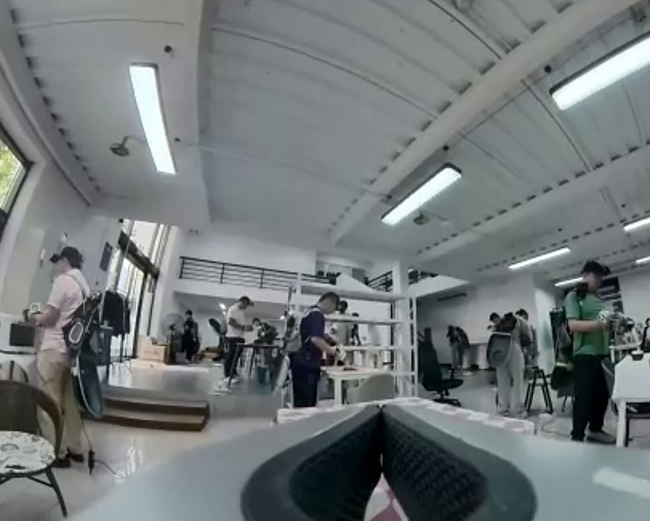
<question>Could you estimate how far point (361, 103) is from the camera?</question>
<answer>Approx. 1.85 m.</answer>
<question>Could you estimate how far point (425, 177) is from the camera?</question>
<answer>Approx. 2.60 m.</answer>
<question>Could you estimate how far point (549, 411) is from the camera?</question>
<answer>Approx. 1.94 m.</answer>
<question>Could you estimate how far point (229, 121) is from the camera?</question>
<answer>Approx. 2.13 m.</answer>
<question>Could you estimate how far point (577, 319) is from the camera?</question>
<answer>Approx. 1.23 m.</answer>
